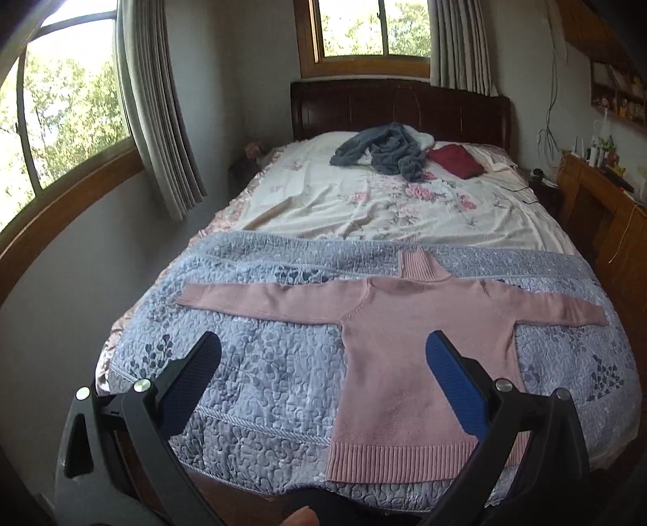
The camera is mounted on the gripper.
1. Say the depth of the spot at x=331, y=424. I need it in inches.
approximately 15.6 inches
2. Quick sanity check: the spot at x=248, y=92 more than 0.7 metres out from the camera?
yes
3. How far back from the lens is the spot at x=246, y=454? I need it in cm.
approximately 35.0 centimetres
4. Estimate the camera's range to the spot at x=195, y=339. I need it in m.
approximately 0.532 metres
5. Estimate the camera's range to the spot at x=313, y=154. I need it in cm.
approximately 149.0 centimetres
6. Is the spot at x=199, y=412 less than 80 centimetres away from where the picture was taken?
yes
